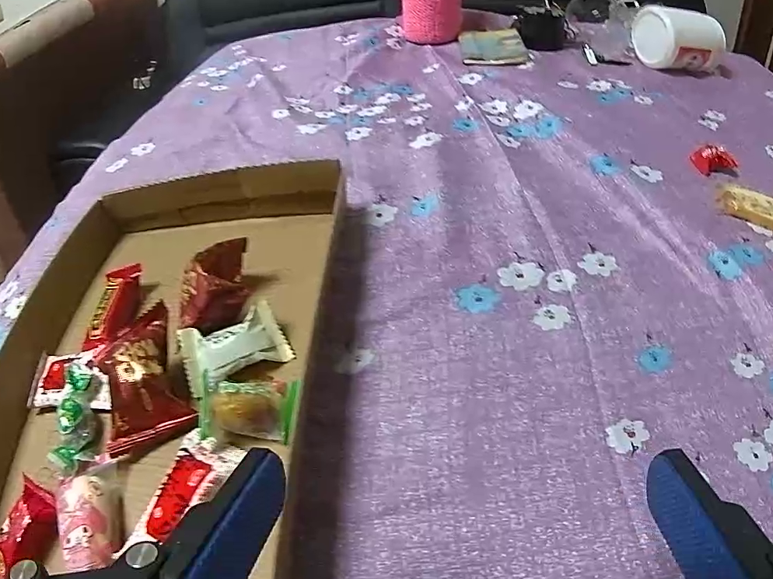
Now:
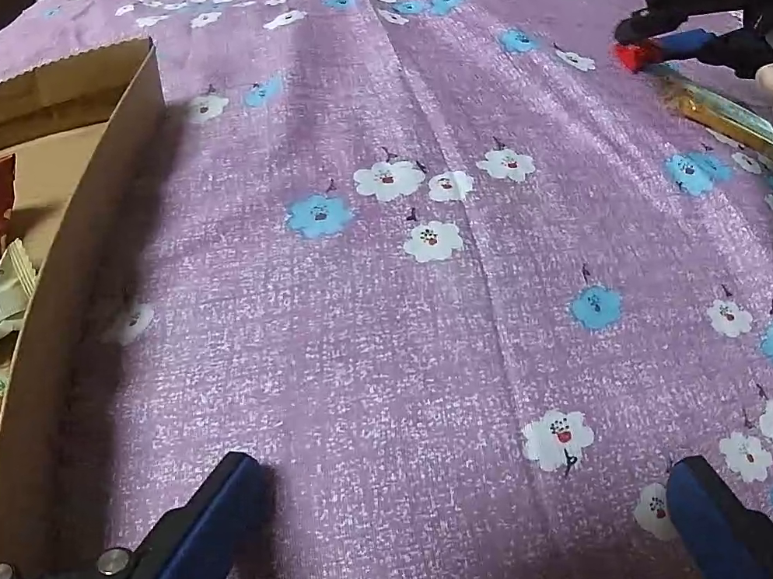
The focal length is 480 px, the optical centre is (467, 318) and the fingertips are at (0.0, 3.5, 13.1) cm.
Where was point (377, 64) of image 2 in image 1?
[502, 184]
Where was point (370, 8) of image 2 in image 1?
[490, 132]
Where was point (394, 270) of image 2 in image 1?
[528, 335]
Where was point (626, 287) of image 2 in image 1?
[675, 345]
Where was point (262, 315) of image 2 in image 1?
[447, 359]
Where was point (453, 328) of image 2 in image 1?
[566, 370]
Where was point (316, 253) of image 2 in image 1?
[479, 323]
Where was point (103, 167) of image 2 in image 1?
[327, 257]
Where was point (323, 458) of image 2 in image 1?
[489, 441]
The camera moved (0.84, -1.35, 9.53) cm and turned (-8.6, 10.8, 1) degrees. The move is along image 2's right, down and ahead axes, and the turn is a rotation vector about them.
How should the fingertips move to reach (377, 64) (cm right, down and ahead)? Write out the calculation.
Same point in image 1: (502, 184)
Lens distortion: too large to triangulate
Depth ≈ 21.8 cm
Right of the camera ≈ -4.6 cm
Down from the camera ≈ -13.0 cm
From the fingertips = (right, down, depth) - fingertips = (-4.6, -13.0, 21.8) - (0.0, 3.5, 13.1) = (-4.6, -16.5, 8.7) cm
Between the fingers? no
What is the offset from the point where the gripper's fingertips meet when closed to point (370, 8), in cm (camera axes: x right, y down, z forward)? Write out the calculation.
Same point in image 1: (490, 132)
Lens distortion: too large to triangulate
Depth ≈ 24.7 cm
Right of the camera ≈ -6.0 cm
Down from the camera ≈ -19.2 cm
From the fingertips = (right, down, depth) - fingertips = (-6.0, -19.2, 24.7) - (0.0, 3.5, 13.1) = (-6.0, -22.7, 11.6) cm
Between the fingers? no
